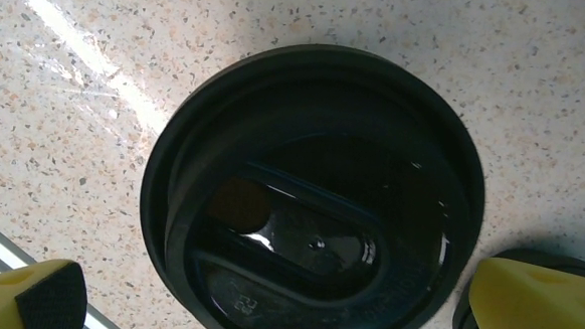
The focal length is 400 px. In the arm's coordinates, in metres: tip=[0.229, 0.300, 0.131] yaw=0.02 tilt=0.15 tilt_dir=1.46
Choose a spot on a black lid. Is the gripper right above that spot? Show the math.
Black lid: pixel (308, 198)
Spot straight below the gripper: (274, 278)
Error right in the image ≈ 0.007 m
Error up in the image ≈ 0.022 m
Image right, in the arm's axes = (cos(yaw), sin(yaw)) = (cos(0.02), sin(0.02)) = (1.000, 0.020)
Image up, in the arm's axes = (-sin(yaw), cos(yaw)) = (-0.020, 1.000)
Move = error right × image right + error up × image up = 0.007 × (1.000, 0.020) + 0.022 × (-0.020, 1.000) = (0.007, 0.022) m
Goal = tip + move = (0.229, 0.300) + (0.007, 0.022) = (0.236, 0.322) m
Length of the move = √(0.007² + 0.022²) = 0.023 m
Lined up (within 0.02 m)? 0.023 ≥ 0.02, so no
